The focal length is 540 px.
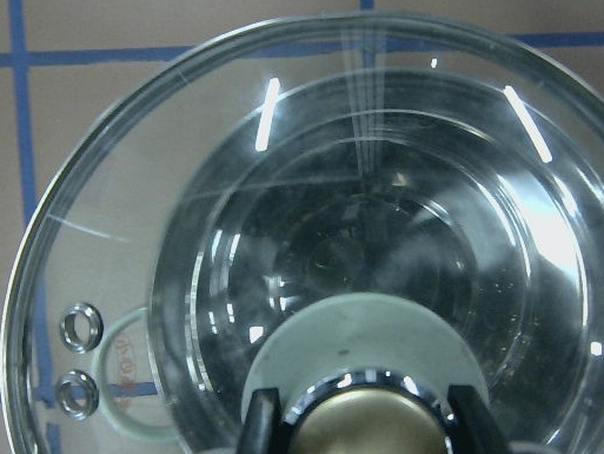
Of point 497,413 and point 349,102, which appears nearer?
point 349,102

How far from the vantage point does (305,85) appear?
22.2cm

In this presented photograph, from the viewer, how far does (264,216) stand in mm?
257

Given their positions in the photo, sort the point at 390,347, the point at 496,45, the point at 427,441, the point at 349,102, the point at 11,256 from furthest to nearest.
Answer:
the point at 11,256 → the point at 349,102 → the point at 496,45 → the point at 390,347 → the point at 427,441

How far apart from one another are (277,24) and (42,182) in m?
0.264

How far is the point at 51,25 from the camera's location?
38.2 cm

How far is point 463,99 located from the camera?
20.3cm

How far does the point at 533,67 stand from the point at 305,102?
89 mm

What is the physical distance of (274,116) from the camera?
0.752 feet

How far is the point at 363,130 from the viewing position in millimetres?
241

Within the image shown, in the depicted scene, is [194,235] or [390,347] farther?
[194,235]

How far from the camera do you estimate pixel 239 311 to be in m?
0.247

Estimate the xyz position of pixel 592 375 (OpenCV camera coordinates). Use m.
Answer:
(0.119, 0.061, 0.219)

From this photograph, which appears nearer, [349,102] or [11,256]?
[349,102]

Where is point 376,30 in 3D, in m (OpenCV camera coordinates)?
(0.027, -0.070, 0.193)

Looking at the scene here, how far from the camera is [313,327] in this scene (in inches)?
6.34

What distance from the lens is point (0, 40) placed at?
15.09 inches

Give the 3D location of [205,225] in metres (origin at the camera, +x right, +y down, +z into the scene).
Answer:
(-0.040, -0.001, 0.226)

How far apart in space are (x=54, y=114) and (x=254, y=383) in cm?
30.2

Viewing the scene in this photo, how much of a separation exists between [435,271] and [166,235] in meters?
0.137

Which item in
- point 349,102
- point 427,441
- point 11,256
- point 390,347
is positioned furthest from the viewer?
point 11,256

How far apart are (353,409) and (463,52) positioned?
129 millimetres
